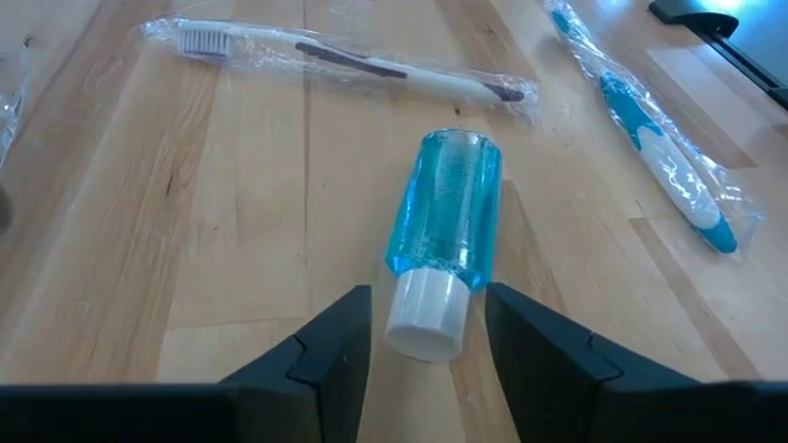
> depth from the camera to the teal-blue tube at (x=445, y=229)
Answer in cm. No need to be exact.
13 centimetres
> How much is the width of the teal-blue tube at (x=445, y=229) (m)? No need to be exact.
0.03 metres
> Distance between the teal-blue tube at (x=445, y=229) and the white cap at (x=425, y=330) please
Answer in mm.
35 millimetres
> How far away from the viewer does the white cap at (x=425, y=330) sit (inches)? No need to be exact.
4 inches
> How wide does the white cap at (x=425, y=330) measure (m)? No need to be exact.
0.02 metres
